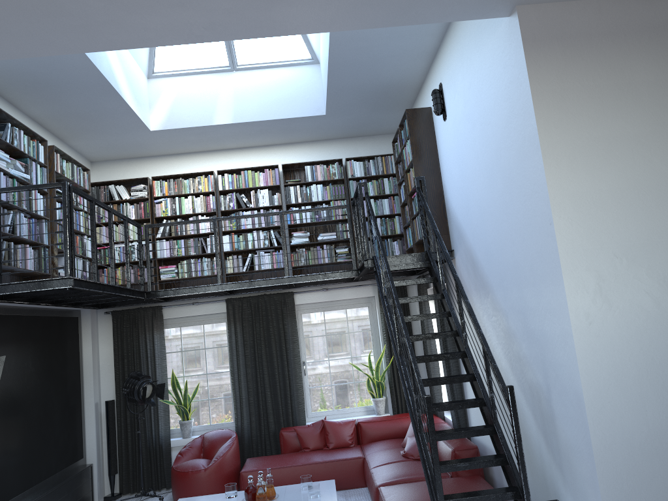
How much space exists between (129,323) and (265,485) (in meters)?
3.17

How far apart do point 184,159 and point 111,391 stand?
10.9ft

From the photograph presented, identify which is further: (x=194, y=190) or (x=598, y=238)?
(x=194, y=190)

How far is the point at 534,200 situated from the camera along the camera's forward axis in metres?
3.85

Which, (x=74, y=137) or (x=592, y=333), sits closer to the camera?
(x=592, y=333)

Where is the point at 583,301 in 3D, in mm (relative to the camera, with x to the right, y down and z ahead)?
(1520, 449, 3521)

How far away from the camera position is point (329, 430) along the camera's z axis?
7173 mm

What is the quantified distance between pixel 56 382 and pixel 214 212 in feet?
9.34

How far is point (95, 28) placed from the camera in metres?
3.55

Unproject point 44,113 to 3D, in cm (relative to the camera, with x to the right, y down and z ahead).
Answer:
(-323, -126, 643)

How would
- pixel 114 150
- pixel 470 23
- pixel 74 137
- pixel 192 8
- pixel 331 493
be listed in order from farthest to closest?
1. pixel 114 150
2. pixel 74 137
3. pixel 331 493
4. pixel 470 23
5. pixel 192 8

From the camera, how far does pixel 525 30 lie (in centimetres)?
381

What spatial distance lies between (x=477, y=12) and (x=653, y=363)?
2479 mm

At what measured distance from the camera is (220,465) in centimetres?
679

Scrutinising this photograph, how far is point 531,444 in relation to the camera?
4.37m

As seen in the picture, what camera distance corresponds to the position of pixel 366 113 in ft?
24.7

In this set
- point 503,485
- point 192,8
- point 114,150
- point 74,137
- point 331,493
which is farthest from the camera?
point 114,150

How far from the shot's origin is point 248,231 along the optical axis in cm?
806

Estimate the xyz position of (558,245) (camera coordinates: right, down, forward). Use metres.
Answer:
(1.39, 0.11, 3.57)

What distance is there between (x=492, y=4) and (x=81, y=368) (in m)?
6.57

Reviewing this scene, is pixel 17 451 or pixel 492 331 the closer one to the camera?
pixel 492 331

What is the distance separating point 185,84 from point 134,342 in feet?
11.5

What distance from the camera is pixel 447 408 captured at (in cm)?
448
